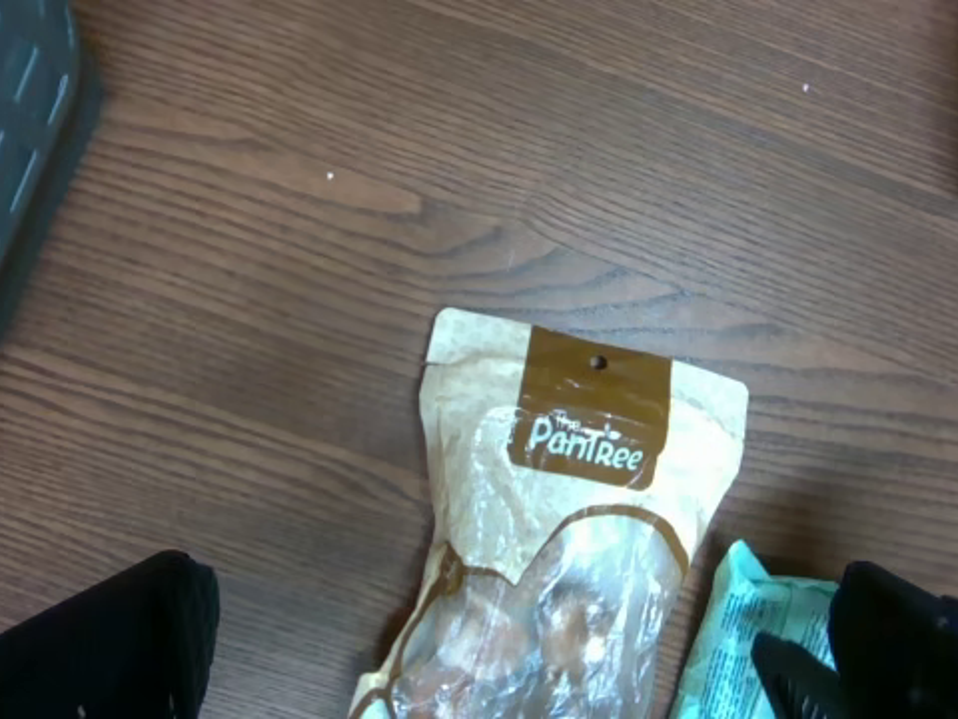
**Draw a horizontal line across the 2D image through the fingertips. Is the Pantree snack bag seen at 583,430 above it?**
yes

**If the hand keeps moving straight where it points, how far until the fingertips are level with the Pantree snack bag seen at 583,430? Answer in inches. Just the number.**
6.7

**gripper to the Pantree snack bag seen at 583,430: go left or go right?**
right

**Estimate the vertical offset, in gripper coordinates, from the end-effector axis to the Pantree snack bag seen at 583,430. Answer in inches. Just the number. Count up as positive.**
-3.1

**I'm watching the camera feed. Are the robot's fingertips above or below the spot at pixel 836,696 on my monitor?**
above

